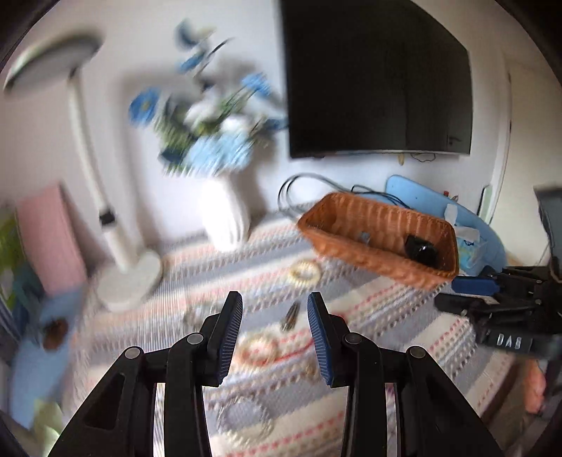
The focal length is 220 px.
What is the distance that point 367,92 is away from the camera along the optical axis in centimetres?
36.4

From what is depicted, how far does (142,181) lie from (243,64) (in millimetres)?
328

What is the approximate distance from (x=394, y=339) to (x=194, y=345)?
278mm

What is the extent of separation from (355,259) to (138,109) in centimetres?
45.1

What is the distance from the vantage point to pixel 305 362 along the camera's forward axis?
0.780 feet

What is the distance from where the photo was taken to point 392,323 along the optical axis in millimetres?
265

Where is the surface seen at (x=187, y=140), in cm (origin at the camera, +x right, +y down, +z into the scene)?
(-15.7, -17.7, 33.1)

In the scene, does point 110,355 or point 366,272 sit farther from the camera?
point 366,272

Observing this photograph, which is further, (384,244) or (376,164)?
(376,164)

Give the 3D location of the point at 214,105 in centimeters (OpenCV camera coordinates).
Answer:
(-9.9, -21.4, 28.9)

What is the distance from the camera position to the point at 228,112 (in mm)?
334

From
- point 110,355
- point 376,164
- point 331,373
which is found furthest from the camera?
point 376,164

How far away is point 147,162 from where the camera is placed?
0.374 metres

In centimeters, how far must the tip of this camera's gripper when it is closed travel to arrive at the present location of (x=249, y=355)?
16.9

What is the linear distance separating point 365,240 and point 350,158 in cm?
29.9

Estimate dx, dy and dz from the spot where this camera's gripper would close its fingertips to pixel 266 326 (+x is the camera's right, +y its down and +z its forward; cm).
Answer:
(-1.3, 8.5, 15.8)

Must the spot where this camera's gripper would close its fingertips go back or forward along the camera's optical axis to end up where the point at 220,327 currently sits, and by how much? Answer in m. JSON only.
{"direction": "back", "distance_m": 0.045}

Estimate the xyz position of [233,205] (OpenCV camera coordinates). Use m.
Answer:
(-0.079, -0.065, 0.390)

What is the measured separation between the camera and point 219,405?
0.629 ft

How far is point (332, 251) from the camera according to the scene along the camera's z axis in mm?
370

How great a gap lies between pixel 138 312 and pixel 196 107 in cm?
35.4

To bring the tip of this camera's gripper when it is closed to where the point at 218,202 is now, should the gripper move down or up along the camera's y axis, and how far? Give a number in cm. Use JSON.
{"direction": "up", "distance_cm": 10.4}

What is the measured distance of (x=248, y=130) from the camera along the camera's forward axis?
0.327 metres

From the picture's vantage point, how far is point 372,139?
1.418ft

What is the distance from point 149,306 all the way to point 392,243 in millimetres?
475

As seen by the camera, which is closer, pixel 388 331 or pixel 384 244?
pixel 388 331

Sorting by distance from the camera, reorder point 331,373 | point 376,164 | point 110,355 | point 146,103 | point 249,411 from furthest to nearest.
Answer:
point 376,164, point 146,103, point 110,355, point 249,411, point 331,373
